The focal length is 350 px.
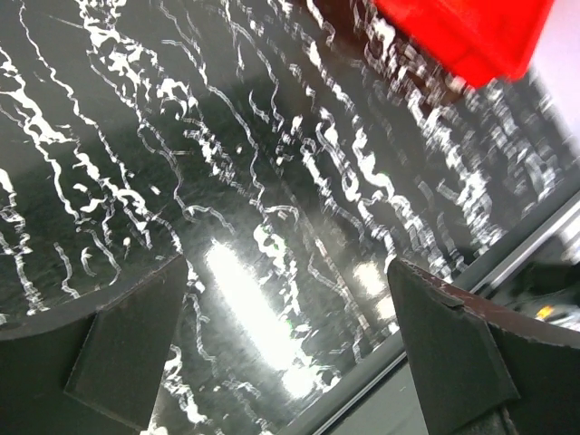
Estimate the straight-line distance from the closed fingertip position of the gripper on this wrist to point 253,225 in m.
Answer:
0.253

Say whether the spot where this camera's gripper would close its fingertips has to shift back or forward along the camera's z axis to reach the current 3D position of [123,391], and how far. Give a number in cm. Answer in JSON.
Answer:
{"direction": "back", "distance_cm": 5.4}

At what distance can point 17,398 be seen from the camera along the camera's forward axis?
0.201ft

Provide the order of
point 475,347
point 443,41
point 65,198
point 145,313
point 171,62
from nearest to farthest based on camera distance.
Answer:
point 475,347, point 145,313, point 65,198, point 171,62, point 443,41

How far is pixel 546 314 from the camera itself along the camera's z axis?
50.6cm

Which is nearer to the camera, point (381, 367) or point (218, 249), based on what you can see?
point (218, 249)

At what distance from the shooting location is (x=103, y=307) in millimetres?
86

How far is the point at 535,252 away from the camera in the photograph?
1.775ft

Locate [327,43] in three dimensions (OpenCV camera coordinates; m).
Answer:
(0.048, -0.235, 0.466)

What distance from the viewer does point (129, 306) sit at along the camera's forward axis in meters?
0.097

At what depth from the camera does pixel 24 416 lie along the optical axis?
64 mm

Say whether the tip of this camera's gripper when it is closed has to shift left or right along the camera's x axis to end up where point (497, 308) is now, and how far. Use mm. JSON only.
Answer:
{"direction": "right", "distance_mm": 56}

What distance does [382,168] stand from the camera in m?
0.470

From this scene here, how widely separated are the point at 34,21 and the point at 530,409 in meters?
0.475

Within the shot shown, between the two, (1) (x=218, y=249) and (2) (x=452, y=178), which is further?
(2) (x=452, y=178)

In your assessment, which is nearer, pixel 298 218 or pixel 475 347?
pixel 475 347

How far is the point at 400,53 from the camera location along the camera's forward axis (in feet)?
1.663

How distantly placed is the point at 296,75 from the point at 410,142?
0.183m

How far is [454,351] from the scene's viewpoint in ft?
0.294

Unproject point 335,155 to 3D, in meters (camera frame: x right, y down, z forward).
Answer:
(0.056, -0.083, 0.447)

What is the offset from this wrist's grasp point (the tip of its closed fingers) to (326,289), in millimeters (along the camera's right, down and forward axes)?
(44, 62, 270)

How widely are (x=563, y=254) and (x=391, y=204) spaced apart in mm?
327

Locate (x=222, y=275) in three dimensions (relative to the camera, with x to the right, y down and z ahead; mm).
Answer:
(-74, 58, 380)

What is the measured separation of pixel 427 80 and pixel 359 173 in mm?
196

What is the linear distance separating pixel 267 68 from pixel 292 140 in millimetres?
95

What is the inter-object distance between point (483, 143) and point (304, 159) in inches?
11.98

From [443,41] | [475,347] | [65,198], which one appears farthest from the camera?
[443,41]
